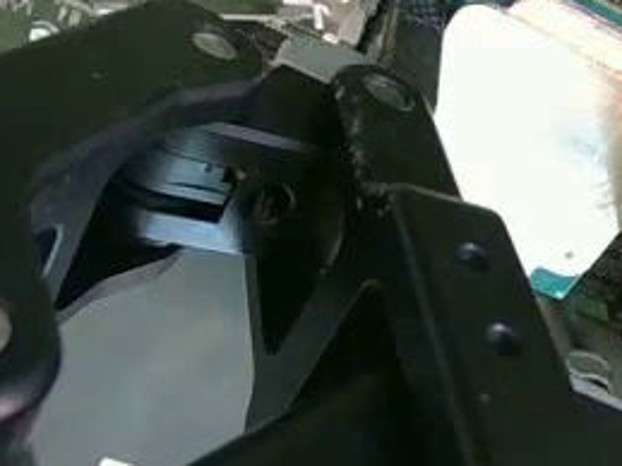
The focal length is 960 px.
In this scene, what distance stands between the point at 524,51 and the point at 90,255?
0.066 meters

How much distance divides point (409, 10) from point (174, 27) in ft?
0.134

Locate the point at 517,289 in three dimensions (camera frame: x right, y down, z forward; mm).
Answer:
(18, 5, 84)

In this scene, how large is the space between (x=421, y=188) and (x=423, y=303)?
0.020 metres

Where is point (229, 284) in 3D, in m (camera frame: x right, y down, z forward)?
(-0.020, 0.013, 0.253)

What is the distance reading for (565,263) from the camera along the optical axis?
156 mm

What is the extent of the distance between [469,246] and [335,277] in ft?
0.052

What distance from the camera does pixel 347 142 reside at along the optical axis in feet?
0.331

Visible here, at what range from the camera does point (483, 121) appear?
0.139 meters

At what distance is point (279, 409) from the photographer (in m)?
0.100

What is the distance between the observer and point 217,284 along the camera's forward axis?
0.252m

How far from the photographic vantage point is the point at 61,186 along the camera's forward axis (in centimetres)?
8.4

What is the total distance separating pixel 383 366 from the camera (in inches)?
3.22

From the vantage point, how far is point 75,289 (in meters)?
0.099

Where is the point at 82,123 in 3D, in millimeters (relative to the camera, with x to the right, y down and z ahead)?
(-19, -10, 87)

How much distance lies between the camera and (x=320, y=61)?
0.122 metres
